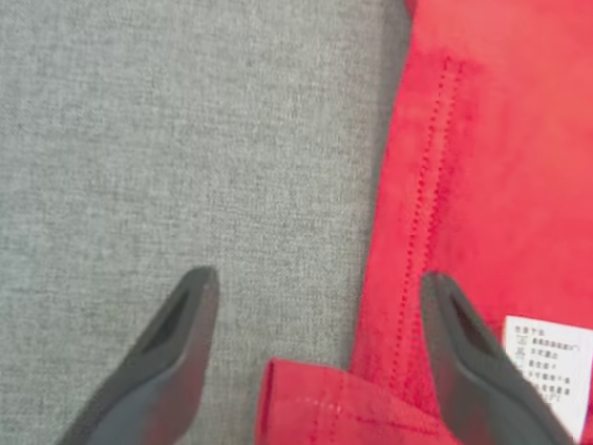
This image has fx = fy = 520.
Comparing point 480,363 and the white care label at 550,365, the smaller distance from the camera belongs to point 480,363.
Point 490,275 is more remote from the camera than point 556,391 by 22 mm.
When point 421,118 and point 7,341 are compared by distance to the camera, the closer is point 7,341.
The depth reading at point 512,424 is 70 mm.
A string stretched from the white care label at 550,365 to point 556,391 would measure 7 mm.
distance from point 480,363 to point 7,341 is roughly 119 mm
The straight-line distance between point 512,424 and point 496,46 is 131 mm.
